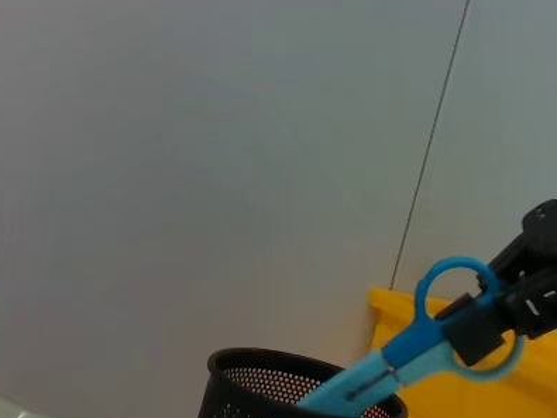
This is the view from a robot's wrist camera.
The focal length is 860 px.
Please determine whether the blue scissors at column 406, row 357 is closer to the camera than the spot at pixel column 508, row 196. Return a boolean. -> True
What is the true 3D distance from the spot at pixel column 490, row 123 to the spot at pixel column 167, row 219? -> Approximately 26.2 centimetres
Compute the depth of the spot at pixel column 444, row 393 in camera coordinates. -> Approximately 50.0 centimetres
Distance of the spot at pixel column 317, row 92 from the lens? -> Approximately 49.7 centimetres
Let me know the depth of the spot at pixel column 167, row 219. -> Approximately 45.4 centimetres
